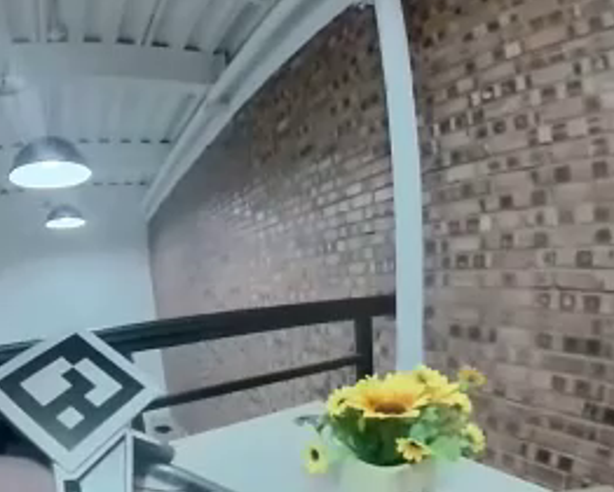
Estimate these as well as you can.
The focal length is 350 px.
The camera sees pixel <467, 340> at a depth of 1161mm.
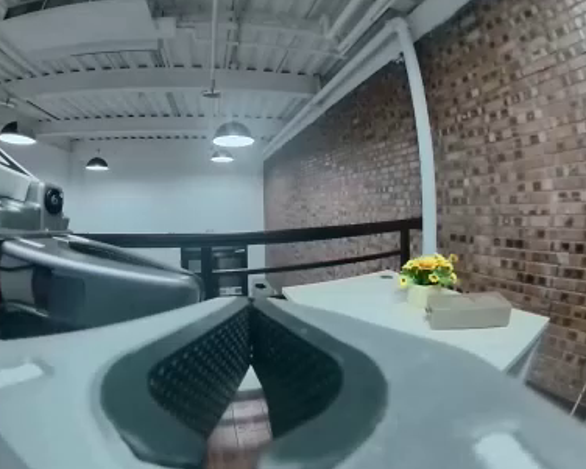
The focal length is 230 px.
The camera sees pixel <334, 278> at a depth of 3133mm.
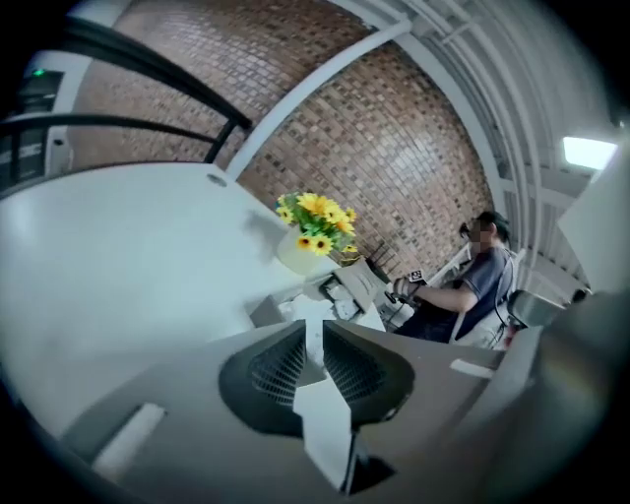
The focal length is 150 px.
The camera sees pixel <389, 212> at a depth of 1153mm.
